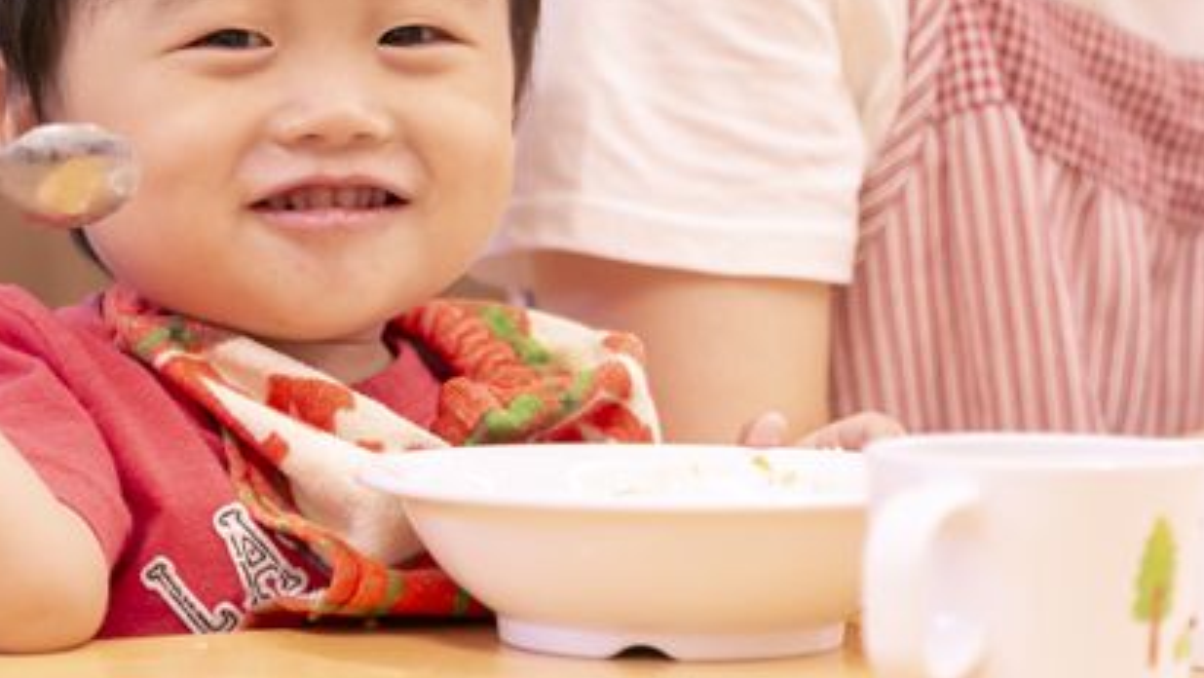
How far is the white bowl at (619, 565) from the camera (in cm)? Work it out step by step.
Edge pixels: (367, 483), (867, 498)
Real size ≈ 10.0 cm
Size in pixels = √((867 − 367)² + (498 − 483)²) = 500 px
Focal length ≈ 6190 px
Distance = focal length × real size ÷ size in pixels = 6190 × 10.0 ÷ 500 = 123.8 cm
